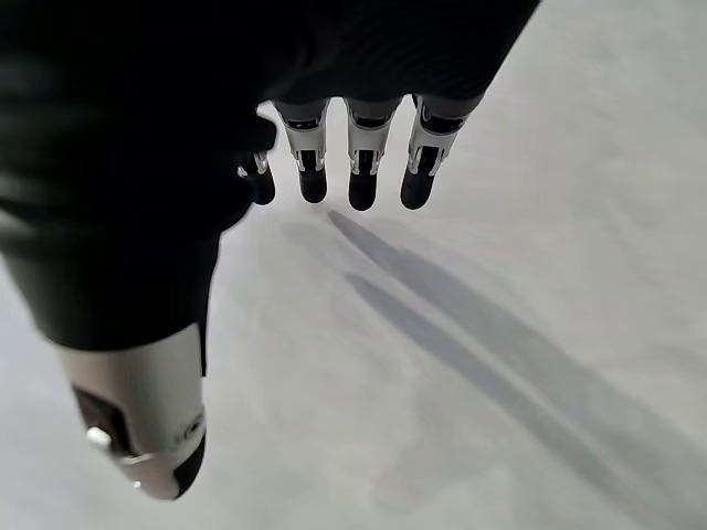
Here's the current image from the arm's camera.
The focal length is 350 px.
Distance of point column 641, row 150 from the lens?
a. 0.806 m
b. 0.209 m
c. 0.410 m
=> b
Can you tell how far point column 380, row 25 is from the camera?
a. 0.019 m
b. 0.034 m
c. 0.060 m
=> c
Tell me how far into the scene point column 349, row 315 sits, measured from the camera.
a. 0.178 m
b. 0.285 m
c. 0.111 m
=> a
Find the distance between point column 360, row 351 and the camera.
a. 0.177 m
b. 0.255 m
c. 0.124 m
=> a
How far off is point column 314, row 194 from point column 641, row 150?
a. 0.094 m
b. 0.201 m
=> b
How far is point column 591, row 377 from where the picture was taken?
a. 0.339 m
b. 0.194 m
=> b
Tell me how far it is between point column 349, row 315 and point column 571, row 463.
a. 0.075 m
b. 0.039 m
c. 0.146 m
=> c
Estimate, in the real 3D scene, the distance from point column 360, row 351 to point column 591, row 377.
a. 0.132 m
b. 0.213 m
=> a
